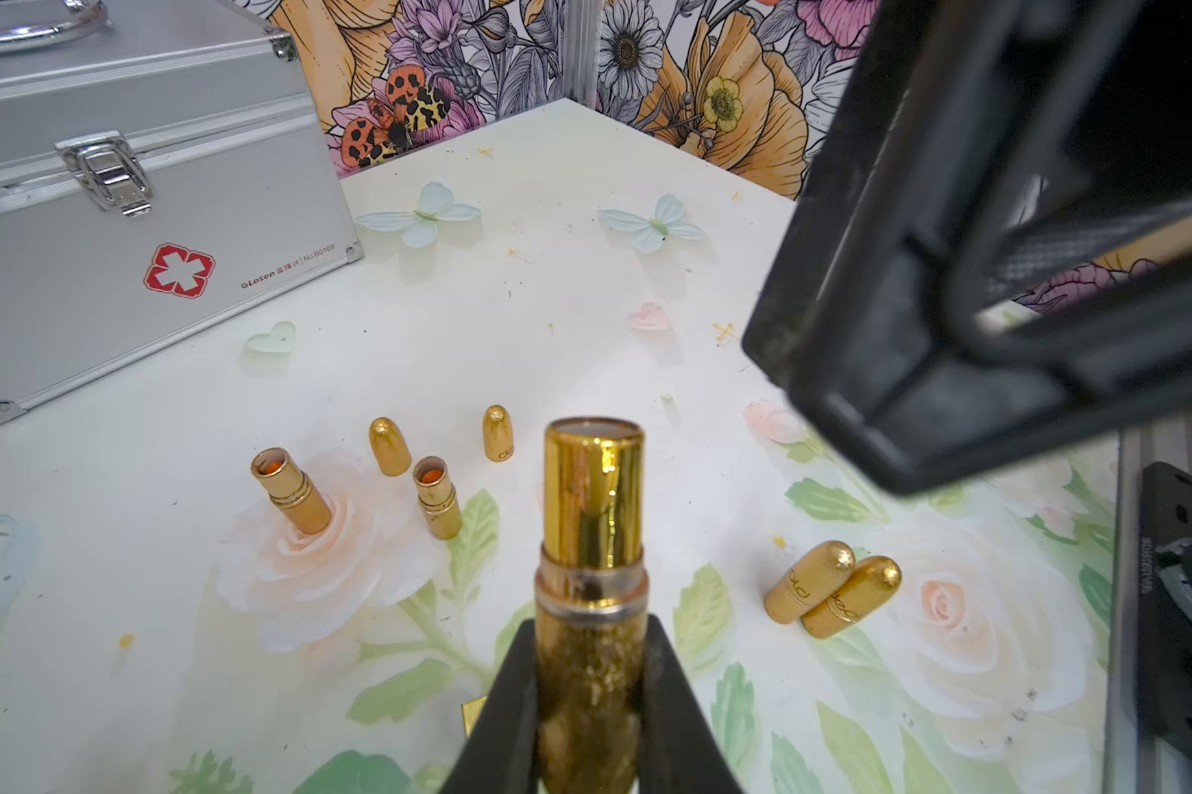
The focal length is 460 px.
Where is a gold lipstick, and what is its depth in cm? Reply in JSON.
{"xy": [591, 581], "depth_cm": 6.9}
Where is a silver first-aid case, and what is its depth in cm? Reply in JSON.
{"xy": [148, 202], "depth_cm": 29.3}
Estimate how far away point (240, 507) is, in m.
0.28
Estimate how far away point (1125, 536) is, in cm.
31.4
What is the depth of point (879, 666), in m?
0.25
